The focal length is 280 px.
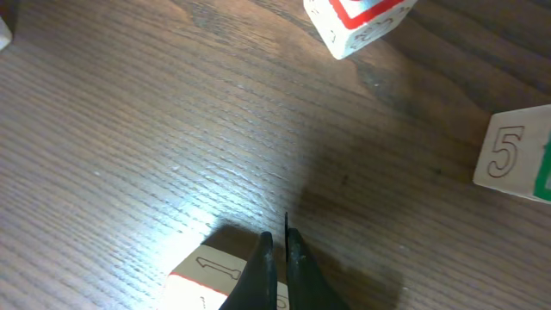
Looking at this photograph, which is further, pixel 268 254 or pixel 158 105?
pixel 158 105

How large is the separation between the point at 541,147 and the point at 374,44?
6.8 cm

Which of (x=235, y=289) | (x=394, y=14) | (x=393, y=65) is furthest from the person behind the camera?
(x=393, y=65)

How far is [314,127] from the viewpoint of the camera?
0.122 metres

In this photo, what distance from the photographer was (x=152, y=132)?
131mm

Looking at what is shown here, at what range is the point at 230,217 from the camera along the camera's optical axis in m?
0.127

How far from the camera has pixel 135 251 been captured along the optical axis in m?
0.133

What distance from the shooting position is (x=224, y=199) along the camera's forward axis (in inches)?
5.02

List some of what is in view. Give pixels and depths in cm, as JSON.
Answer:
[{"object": "red-edged block", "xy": [211, 280], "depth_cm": 10.2}]

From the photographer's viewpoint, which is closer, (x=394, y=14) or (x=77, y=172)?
(x=394, y=14)

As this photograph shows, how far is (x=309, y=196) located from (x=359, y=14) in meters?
0.073

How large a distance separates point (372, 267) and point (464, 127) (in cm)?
7.1

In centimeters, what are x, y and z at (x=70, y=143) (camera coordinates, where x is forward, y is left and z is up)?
(13.6, 9.9, 0.5)

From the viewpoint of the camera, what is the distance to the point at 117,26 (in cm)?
13.2

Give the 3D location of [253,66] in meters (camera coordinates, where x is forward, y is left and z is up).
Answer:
(0.125, 0.009, 0.039)

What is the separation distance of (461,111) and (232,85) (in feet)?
0.320

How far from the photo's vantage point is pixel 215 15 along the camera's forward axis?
0.126 meters

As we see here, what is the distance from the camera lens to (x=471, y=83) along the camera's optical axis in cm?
11.4
